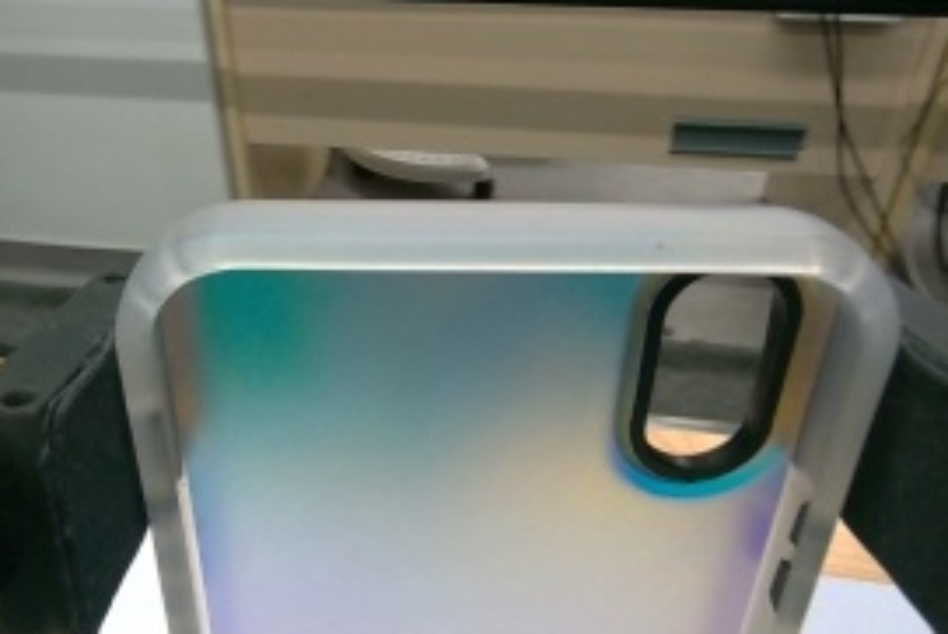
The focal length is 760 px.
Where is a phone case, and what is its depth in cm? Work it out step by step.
Pixel: (428, 509)
Endpoints: (134, 436), (862, 436)
Apparent size = 862 − 134 = 728 px
Real size ≈ 7.0 cm
Depth = focal length × real size ÷ apparent size = 760 × 7.0 ÷ 728 = 7.3 cm
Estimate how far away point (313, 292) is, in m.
0.066
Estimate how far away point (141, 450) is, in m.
0.072
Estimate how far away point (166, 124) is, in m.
1.439
